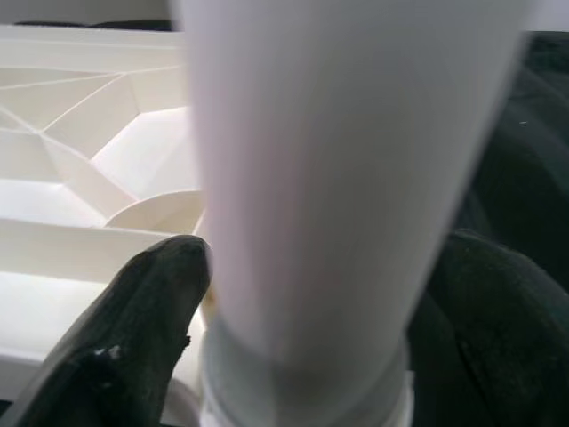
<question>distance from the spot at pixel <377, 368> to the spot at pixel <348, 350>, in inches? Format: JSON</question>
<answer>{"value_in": 0.5}</answer>
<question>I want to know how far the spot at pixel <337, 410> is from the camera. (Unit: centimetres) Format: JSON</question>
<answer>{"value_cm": 7.3}</answer>
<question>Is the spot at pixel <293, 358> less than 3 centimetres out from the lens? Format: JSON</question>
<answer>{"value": false}</answer>
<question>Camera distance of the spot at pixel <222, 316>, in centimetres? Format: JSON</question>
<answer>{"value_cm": 8.0}</answer>
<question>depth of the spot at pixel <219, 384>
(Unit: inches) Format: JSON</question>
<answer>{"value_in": 3.2}</answer>
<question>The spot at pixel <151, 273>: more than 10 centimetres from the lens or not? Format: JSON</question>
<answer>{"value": false}</answer>
